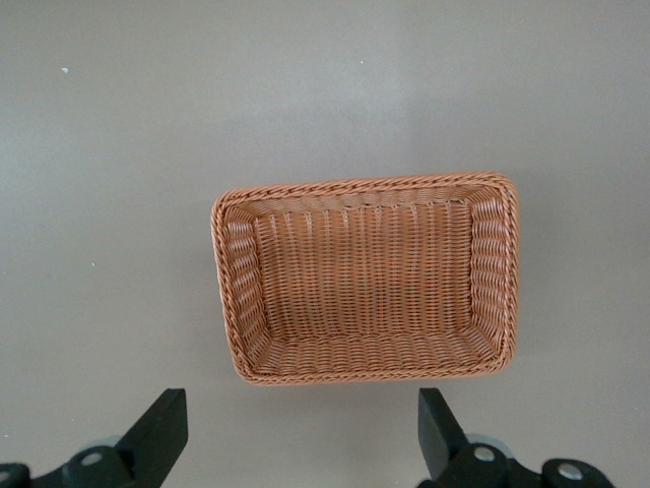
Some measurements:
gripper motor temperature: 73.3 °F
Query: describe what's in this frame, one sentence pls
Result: An empty brown woven basket sits on a plain grey surface, with two black gripper fingers showing at the bottom edge.
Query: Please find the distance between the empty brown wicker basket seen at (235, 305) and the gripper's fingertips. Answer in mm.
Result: 319 mm
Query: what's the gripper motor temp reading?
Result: The gripper motor temperature reads 73.3 °F.
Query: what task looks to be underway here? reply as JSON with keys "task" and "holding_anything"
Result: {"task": "unclear, gripper is open near an empty wicker basket", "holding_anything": false}
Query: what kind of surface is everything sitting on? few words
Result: plain smooth grey surface
